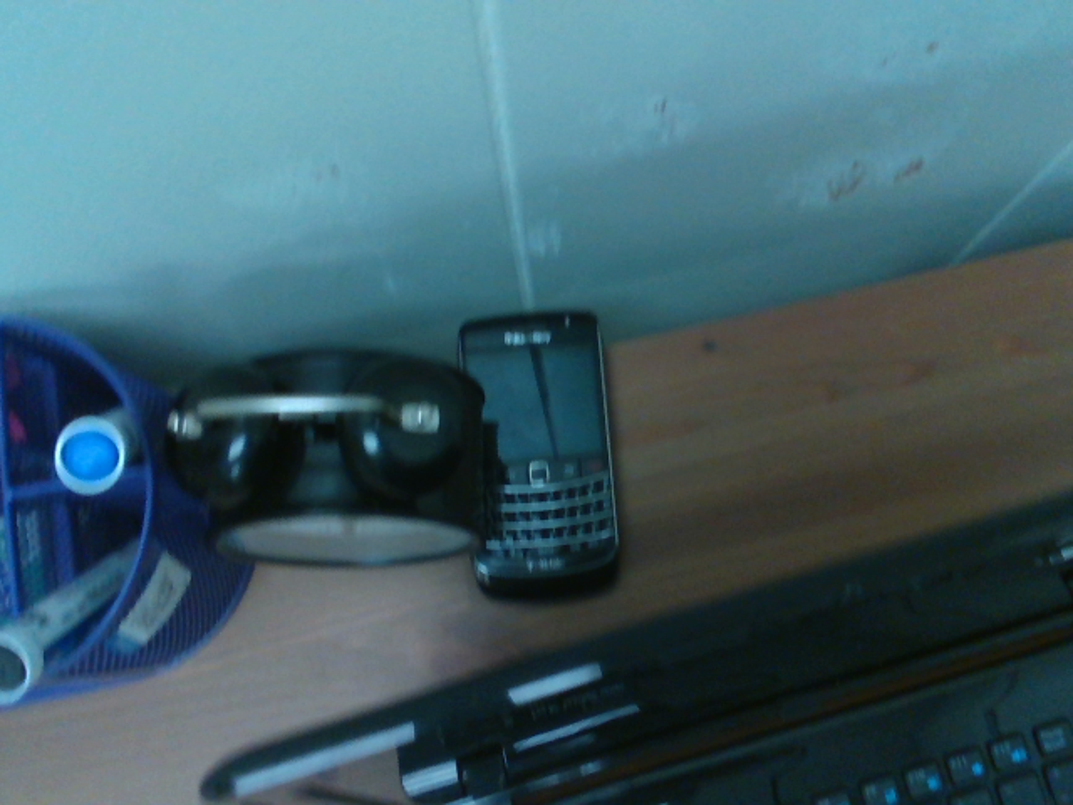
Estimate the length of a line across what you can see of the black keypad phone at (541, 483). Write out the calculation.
True span ≈ 9.7 cm
Opposite edges: (528, 315), (549, 579)
Apparent span = sqrt((549 - 528)^2 + (579 - 315)^2) = 265 px
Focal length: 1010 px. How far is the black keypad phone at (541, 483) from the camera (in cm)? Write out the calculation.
Distance from the camera = focal length * true span / apparent span = 1010 * 9.7 / 265 = 37.0 cm
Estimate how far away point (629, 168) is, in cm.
31.1
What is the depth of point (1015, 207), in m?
0.425
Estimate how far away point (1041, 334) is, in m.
0.385
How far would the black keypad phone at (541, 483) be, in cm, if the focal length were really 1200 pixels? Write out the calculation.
Distance from the camera = focal length * true span / apparent span = 1200 * 9.7 / 265 = 43.9 cm
